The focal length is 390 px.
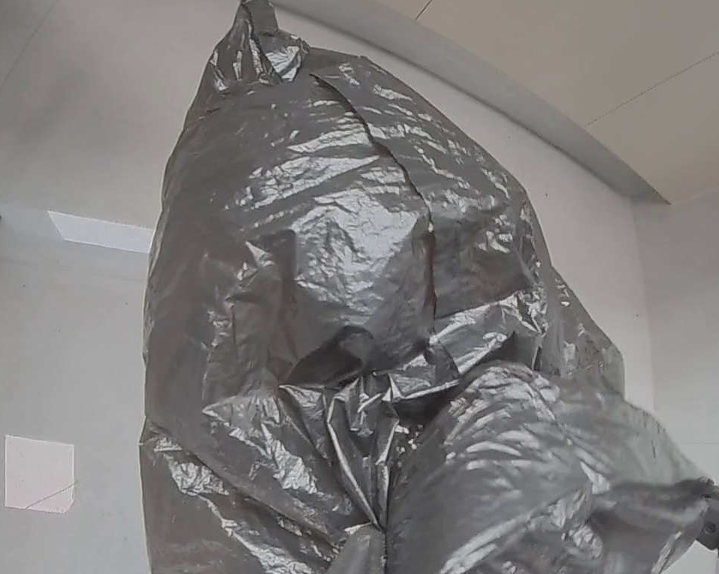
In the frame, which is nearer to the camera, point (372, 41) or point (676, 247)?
point (372, 41)

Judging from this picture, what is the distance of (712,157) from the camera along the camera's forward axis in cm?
61.4

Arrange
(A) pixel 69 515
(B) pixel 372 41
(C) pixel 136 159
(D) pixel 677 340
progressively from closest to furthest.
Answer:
(A) pixel 69 515 < (C) pixel 136 159 < (B) pixel 372 41 < (D) pixel 677 340

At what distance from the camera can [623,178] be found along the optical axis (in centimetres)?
84.3

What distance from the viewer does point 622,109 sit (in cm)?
57.6

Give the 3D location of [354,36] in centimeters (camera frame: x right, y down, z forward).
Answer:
(-1.1, -41.5, 59.0)

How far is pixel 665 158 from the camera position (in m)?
0.664

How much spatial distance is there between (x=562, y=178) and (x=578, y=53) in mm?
317

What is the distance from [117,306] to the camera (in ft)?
1.146

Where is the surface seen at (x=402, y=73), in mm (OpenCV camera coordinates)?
(69, -366, 625)

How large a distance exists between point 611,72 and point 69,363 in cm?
81.2

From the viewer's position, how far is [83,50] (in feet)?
1.278

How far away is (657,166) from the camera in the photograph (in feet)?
2.265

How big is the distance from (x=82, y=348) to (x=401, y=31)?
0.619 meters

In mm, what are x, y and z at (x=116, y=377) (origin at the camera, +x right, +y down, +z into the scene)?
(-233, 82, 331)

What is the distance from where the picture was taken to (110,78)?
0.398 metres

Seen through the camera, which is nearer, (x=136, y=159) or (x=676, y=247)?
(x=136, y=159)

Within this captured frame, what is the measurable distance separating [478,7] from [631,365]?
773 millimetres

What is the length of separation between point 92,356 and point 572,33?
71.7cm

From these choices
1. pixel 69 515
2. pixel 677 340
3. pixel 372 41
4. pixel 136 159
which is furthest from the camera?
pixel 677 340

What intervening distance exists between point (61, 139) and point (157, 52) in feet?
0.556

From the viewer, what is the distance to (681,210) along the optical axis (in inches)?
30.81

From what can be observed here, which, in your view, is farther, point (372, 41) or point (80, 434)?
point (372, 41)
